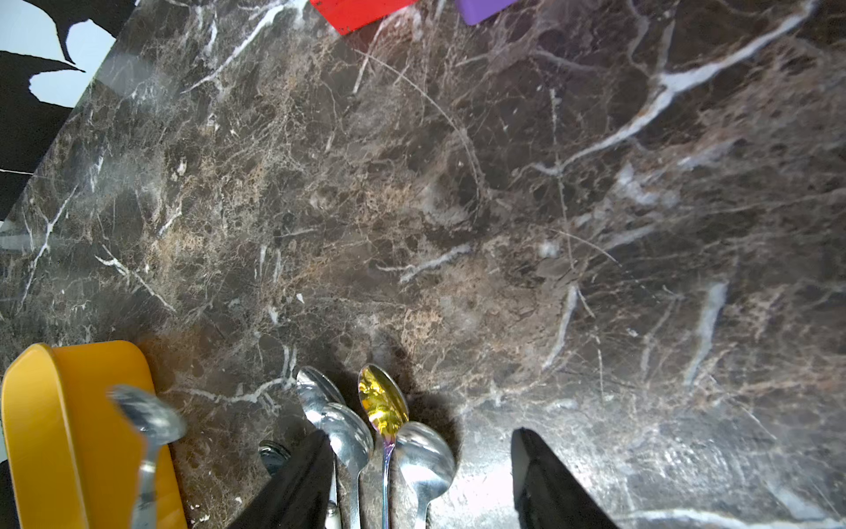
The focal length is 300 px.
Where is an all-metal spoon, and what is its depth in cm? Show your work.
Pixel: (424, 454)
Edges: (404, 478), (455, 465)
Size in pixels = √((455 - 404)² + (478 - 465)²) = 53 px
Physical size ≈ 3.0 cm
Distance from the camera = focal length × physical size / size in pixels = 300 × 3.0 / 53 = 17.0 cm
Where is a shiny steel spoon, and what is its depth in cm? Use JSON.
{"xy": [380, 395], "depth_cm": 16.8}
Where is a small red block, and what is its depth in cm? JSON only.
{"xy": [357, 19], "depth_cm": 18.1}
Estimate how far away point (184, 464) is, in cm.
28.9
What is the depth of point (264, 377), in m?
0.238
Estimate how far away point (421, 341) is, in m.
0.180
